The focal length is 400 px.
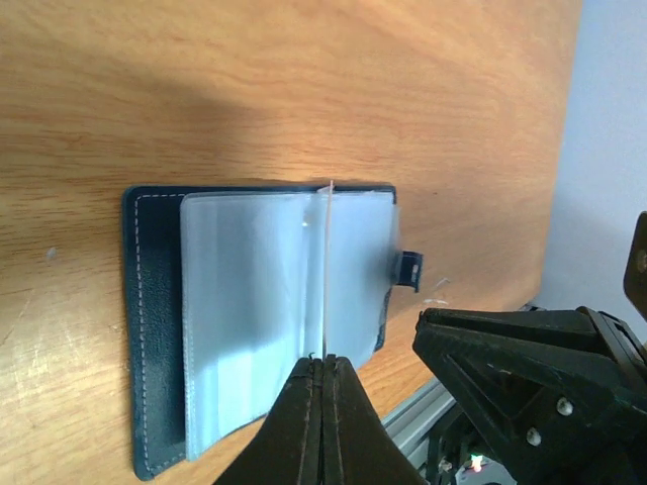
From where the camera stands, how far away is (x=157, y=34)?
12.3cm

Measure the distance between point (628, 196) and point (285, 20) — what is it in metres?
0.592

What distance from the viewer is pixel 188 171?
13.8cm

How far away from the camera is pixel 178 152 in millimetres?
134

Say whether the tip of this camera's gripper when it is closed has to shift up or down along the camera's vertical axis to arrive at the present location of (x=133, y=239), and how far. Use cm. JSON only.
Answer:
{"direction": "up", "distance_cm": 3.4}

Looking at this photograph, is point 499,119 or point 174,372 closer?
point 174,372

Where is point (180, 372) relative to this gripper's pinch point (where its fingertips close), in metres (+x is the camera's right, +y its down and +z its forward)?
(-0.050, 0.014, 0.045)

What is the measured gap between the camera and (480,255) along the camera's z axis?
0.375 meters

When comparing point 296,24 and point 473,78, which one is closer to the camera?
point 296,24

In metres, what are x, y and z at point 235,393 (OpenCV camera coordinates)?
(-0.034, 0.061, 0.157)

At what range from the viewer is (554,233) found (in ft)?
2.002

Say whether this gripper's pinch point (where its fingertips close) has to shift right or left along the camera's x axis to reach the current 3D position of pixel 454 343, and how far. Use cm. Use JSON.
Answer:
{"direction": "right", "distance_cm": 6.0}

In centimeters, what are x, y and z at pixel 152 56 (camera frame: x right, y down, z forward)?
(-5.3, -5.7, 12.3)

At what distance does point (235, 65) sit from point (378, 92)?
94 millimetres

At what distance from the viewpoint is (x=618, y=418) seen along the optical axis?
148 millimetres

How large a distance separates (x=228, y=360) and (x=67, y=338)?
0.056 meters

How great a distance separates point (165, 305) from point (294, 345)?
0.225 feet

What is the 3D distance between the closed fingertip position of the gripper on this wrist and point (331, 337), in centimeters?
10.7

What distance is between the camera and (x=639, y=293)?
17.4 centimetres

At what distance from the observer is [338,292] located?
0.199 meters

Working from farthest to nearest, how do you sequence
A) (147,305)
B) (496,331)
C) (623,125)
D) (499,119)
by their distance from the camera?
(623,125) > (499,119) > (496,331) > (147,305)

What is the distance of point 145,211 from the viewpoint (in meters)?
0.124

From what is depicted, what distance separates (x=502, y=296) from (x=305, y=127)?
0.369 metres

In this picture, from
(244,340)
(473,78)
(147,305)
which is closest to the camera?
(147,305)

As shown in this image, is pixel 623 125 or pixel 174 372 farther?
pixel 623 125

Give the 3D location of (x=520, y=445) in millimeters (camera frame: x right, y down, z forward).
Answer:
(88, 90, 172)

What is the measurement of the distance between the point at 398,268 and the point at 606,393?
0.115 m
